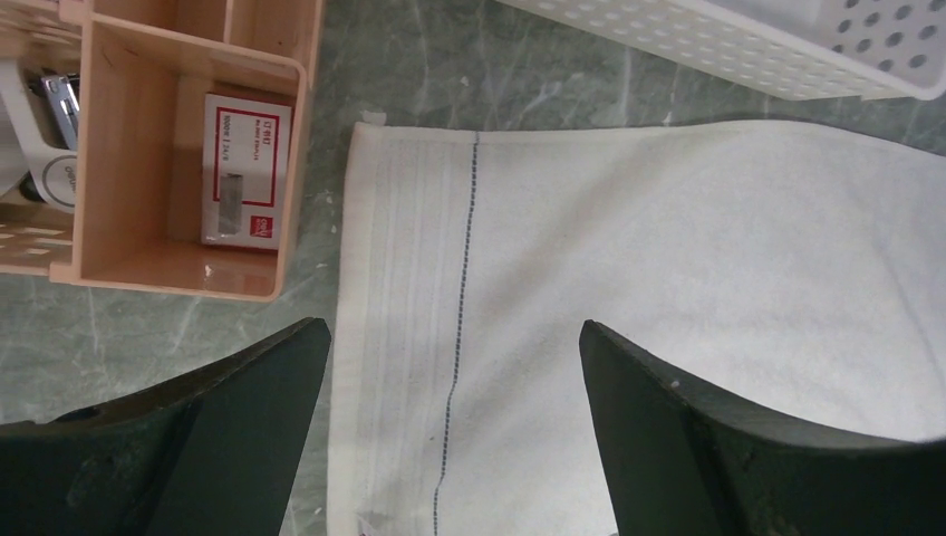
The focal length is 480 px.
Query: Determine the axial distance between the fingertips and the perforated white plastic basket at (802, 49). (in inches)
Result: 5.6 inches
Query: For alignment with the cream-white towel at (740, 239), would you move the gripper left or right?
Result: right
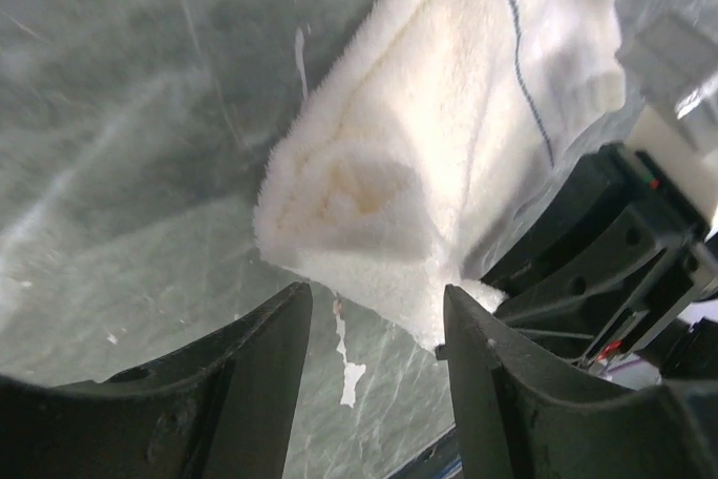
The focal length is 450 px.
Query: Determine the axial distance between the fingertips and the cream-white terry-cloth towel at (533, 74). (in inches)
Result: 5.4 inches
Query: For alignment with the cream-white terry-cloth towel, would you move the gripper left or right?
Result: right
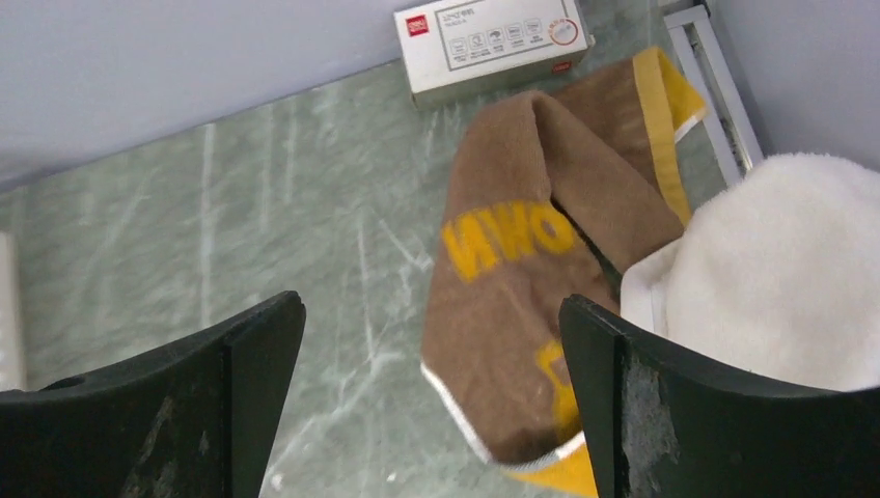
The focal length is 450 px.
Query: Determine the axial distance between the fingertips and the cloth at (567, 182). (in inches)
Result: 4.8 inches
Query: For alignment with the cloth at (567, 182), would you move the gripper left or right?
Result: right
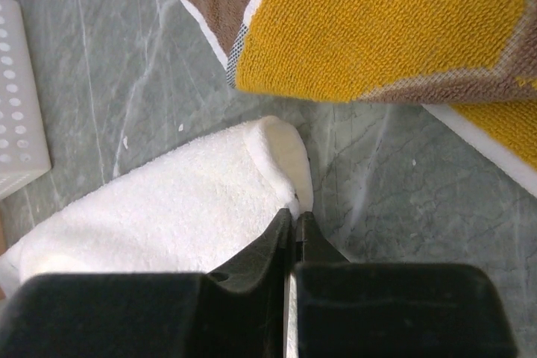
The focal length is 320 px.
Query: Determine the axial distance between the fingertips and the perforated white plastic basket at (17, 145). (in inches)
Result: 6.0 inches
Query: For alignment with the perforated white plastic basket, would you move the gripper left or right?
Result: left
